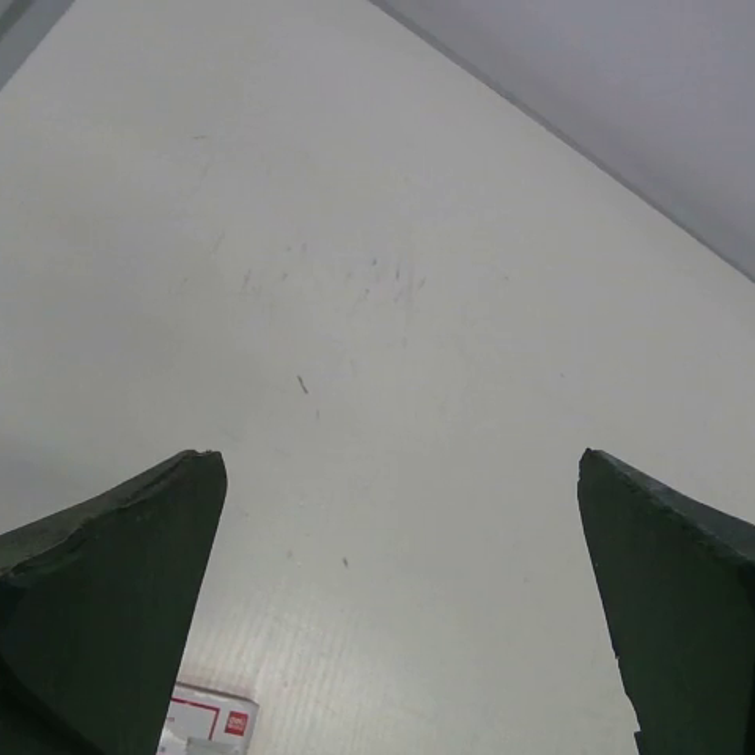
[request] What lateral offset do the fingertips have to make up to be aligned with the red-and-white box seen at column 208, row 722?
[reply] left by 9 cm
